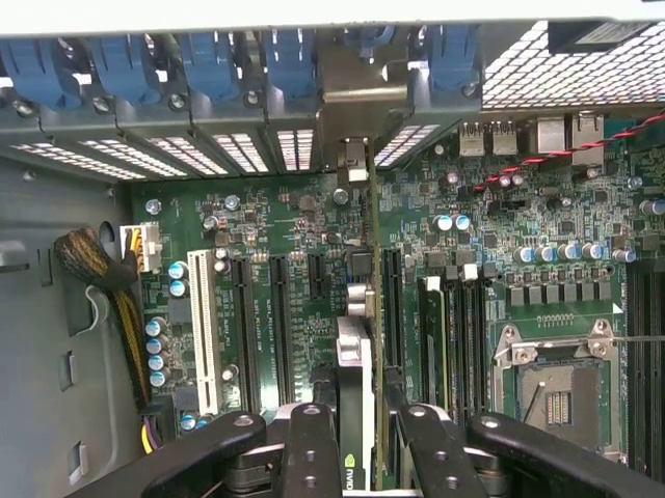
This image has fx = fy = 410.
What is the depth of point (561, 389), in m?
0.234
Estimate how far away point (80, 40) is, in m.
0.101
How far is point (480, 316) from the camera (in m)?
0.228
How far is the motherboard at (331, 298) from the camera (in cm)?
23.2
